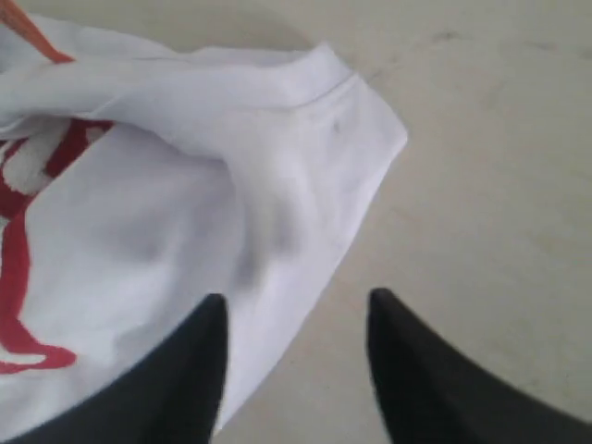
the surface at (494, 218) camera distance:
6.6 inches
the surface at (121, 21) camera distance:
9.6 inches
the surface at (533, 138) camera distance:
6.6 inches
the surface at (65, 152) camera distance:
8.2 inches
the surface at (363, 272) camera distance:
7.3 inches
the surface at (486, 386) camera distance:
2.9 inches
